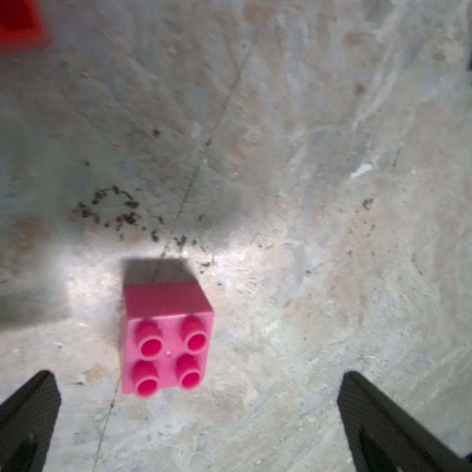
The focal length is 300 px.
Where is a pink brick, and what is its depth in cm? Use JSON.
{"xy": [168, 345], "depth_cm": 10.9}
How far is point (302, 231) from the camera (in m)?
0.135
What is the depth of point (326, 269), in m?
0.147
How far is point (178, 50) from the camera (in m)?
0.095
